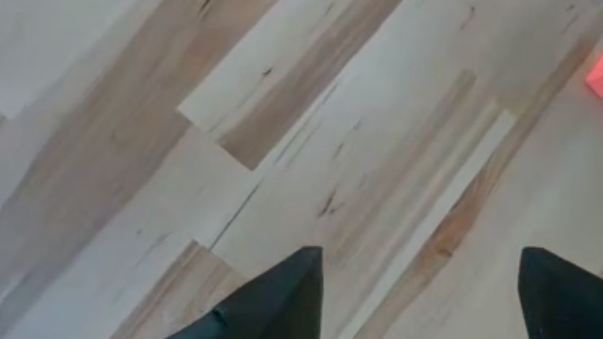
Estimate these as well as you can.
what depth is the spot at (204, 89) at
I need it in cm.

24.6 centimeters.

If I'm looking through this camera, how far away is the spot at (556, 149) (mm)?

266 millimeters.

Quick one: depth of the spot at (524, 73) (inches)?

10.5 inches.

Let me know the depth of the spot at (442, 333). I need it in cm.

25.1 centimeters.

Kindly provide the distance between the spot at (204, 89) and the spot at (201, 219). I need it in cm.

6.0 centimeters.

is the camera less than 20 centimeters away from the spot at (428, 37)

No.

